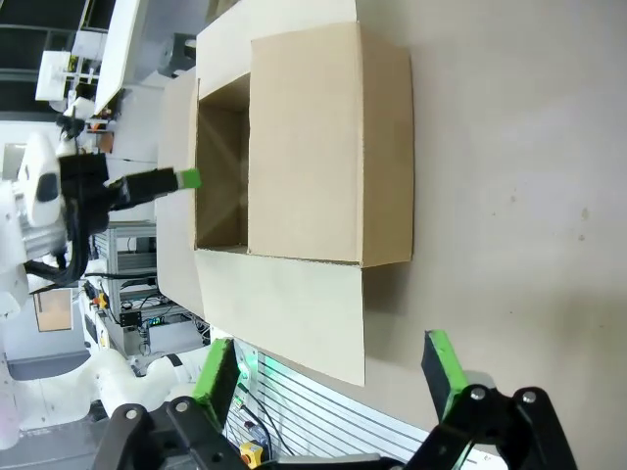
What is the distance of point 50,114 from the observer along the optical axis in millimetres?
4129

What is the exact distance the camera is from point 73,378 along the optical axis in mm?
618

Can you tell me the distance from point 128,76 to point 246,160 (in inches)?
46.95

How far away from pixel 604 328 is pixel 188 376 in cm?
80.9

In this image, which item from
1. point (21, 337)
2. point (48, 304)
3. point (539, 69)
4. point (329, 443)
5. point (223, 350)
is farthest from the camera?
point (21, 337)

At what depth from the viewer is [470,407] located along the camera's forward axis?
100 mm

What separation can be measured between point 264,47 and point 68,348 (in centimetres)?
564.4

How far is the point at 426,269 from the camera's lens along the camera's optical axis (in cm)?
39.1

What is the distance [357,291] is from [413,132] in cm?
19.7

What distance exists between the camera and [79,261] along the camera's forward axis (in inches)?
12.47

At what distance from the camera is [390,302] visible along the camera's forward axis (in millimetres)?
427

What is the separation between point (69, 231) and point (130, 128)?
4039 mm

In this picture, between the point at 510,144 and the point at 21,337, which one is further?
the point at 21,337

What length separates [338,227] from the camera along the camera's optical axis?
33.1 centimetres

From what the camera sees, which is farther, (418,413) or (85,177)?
(418,413)

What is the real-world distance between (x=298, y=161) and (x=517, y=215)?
0.743 feet

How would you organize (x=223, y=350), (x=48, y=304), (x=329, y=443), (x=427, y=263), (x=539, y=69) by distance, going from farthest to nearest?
1. (x=48, y=304)
2. (x=329, y=443)
3. (x=427, y=263)
4. (x=539, y=69)
5. (x=223, y=350)

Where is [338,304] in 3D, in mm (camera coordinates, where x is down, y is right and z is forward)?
(64, 24, 360)

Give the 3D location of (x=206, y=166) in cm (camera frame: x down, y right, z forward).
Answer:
(-12.7, -18.4, 57.6)

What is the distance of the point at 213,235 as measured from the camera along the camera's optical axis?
1.977 feet

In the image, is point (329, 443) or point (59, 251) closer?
point (59, 251)

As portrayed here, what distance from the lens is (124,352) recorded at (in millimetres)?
2072

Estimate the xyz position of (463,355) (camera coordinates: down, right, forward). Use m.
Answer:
(0.128, 0.167, 0.361)
